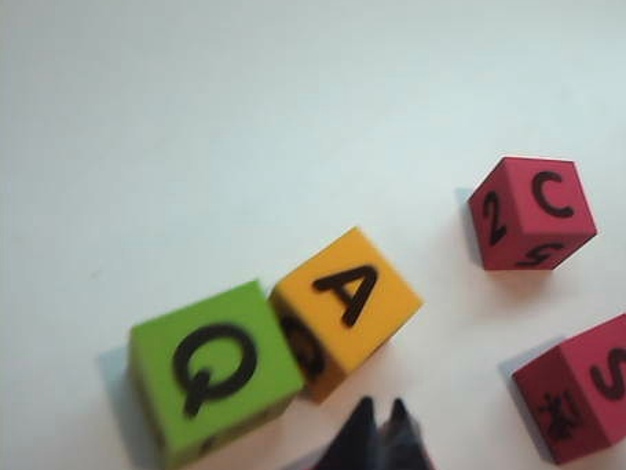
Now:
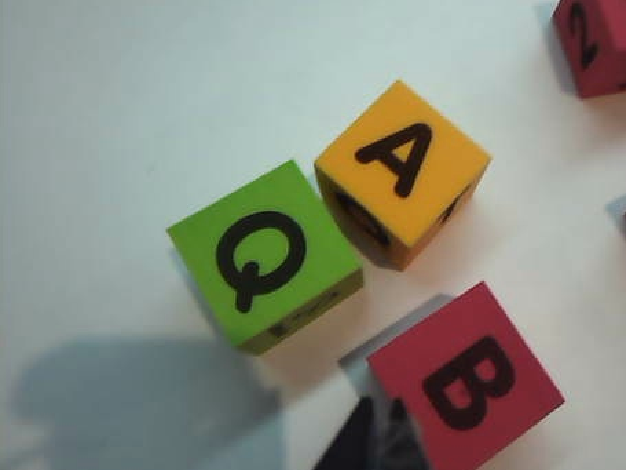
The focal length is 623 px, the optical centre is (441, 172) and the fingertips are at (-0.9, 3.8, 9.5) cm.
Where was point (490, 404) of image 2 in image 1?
out of view
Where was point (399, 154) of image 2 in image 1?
[348, 289]
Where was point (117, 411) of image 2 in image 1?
out of view
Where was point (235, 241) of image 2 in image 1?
[193, 347]
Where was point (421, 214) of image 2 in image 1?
[360, 345]
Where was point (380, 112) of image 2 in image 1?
[337, 251]
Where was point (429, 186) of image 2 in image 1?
[370, 321]
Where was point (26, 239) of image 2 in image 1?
out of view
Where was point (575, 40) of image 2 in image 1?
[487, 222]
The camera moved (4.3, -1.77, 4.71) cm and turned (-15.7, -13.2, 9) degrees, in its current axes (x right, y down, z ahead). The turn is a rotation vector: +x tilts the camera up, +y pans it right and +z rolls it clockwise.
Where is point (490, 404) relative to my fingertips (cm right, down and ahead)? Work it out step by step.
In image 1: out of view, so can't triangulate
Estimated depth ≈ 21.4 cm
Right of the camera = (x − centre x) × depth / focal length = (490 − 441) × 21.4 / 623 = 1.7 cm
Down from the camera = (y − centre y) × depth / focal length = (404 − 172) × 21.4 / 623 = 8.0 cm
From the fingertips = (right, down, depth) − fingertips = (1.7, 8.0, 21.4) − (-0.9, 3.8, 9.5) = (2.6, 4.2, 11.9) cm
Between the fingers? no
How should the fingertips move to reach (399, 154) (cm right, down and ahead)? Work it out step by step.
In image 1: (348, 289)
Lens distortion: small
Without the rotation = (348, 289) rotated by (15.7, 13.2, -9) degrees = (499, 118)
Shift in x = 499 − 399 = 100 px
Pixels from centre = 499 − 441 = 58 px
Depth = (focal length × move right − pixels from centre × move ahead) / shift = (623 × 4.3 − 58 × 4.71) / 100 = (2678.9 − 273.18) / 100 = 2405.72 / 100 = 24.1 cm
Right of the camera = (x − centre x) × depth / focal length = (399 − 441) × 24.1 / 623 = -1.6 cm
Down from the camera = (y − centre y) × depth / focal length = (154 − 172) × 24.1 / 623 = -0.7 cm
From the fingertips = (right, down, depth) − fingertips = (-1.6, -0.7, 24.1) − (-0.9, 3.8, 9.5) = (-0.7, -4.5, 14.6) cm
Between the fingers? no
